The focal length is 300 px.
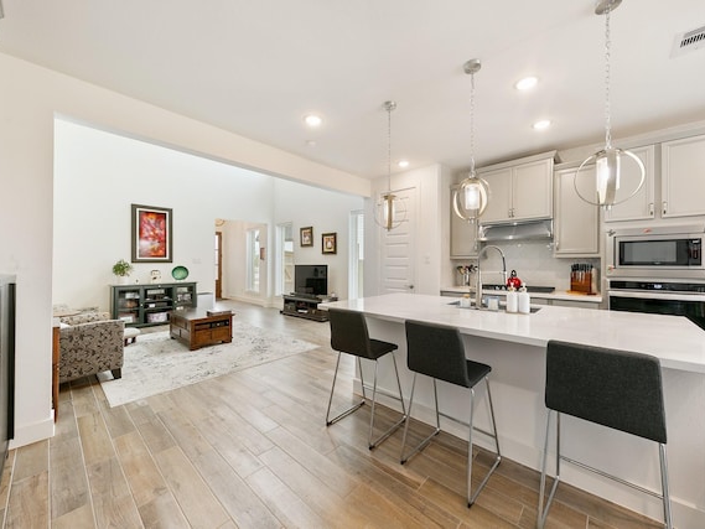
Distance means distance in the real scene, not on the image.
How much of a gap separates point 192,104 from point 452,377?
3.08 meters

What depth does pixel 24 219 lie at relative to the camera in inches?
87.6

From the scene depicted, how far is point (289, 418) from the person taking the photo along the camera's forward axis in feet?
8.15

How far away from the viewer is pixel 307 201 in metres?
7.42

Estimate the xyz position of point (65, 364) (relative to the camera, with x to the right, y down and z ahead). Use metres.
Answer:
(-2.71, 0.95, 3.04)

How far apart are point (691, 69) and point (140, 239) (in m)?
7.98

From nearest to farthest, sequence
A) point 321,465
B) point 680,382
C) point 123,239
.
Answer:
1. point 680,382
2. point 321,465
3. point 123,239

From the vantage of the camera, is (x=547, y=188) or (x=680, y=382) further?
(x=547, y=188)

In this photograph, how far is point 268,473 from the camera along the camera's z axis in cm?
184

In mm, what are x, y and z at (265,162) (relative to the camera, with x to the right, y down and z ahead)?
(-1010, -1202, 3651)

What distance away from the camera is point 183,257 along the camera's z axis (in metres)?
6.90

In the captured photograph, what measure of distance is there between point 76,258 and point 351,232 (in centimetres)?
497

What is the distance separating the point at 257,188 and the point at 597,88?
744 cm

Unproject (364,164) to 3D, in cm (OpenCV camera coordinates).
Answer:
(19, -141, 424)

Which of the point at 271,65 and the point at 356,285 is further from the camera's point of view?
the point at 356,285

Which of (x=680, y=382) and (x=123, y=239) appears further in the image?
(x=123, y=239)

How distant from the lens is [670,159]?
8.74ft

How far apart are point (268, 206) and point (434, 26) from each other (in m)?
7.24

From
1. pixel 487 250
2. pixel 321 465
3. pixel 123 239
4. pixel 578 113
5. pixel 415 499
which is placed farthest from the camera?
pixel 123 239

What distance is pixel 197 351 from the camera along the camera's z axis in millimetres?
4311

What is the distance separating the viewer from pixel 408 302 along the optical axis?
2660 millimetres

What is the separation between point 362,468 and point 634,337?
1661 millimetres

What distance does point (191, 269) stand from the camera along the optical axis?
7000mm
